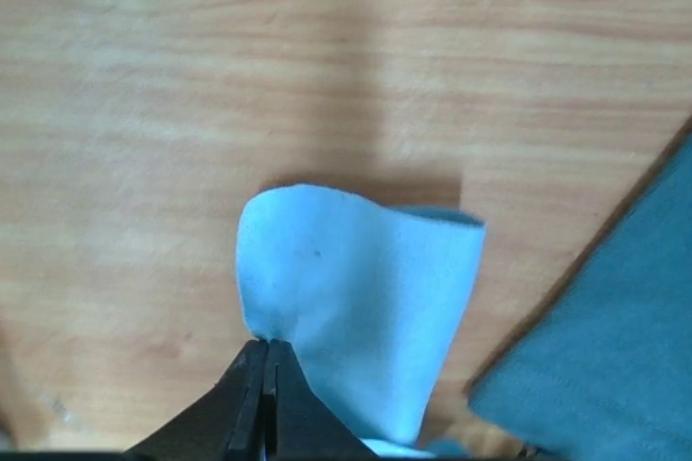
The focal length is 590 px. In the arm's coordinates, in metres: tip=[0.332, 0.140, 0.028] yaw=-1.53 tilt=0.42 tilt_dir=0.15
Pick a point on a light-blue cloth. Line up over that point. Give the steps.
Light-blue cloth: pixel (355, 268)
Spot straight below the gripper: (272, 336)
Gap right in the picture ≈ 0.021 m
Gap up in the picture ≈ 0.023 m
Picture right, in the arm's axes = (cos(yaw), sin(yaw)) = (cos(-1.53), sin(-1.53)) = (0.041, -0.999)
Picture up, in the arm's axes = (-sin(yaw), cos(yaw)) = (0.999, 0.041)
Move = gap right × picture right + gap up × picture up = 0.021 × (0.041, -0.999) + 0.023 × (0.999, 0.041) = (0.024, -0.020) m
New position = tip + move = (0.332, 0.140) + (0.024, -0.020) = (0.356, 0.120) m
Distance to move = √(0.024² + (-0.020)²) = 0.031 m
Lined up before moving (within 0.02 m)? 0.031 ≥ 0.02, so no
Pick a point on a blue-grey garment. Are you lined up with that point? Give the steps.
Blue-grey garment: pixel (684, 380)
Spot straight below the gripper: (272, 336)
Gap right in the picture ≈ 0.112 m
Gap up in the picture ≈ -0.010 m
Picture right, in the arm's axes = (cos(yaw), sin(yaw)) = (cos(-1.53), sin(-1.53)) = (0.041, -0.999)
Picture up, in the arm's axes = (-sin(yaw), cos(yaw)) = (0.999, 0.041)
Move = gap right × picture right + gap up × picture up = 0.112 × (0.041, -0.999) + (-0.010) × (0.999, 0.041) = (-0.005, -0.112) m
New position = tip + move = (0.332, 0.140) + (-0.005, -0.112) = (0.327, 0.028) m
Distance to move = √((-0.005)² + (-0.112)²) = 0.112 m
Lined up (within 0.02 m)? 0.112 ≥ 0.02, so no
